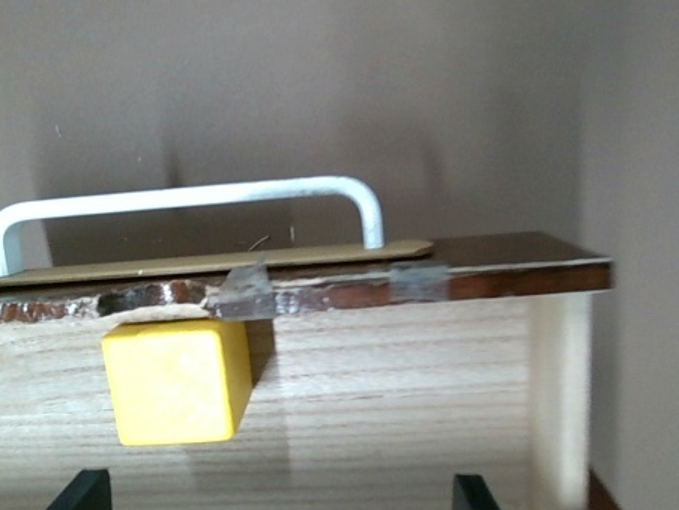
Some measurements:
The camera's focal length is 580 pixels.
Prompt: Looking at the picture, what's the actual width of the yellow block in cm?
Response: 6.1

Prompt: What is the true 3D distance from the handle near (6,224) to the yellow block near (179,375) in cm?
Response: 9.8

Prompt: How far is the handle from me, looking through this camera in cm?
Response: 24.4

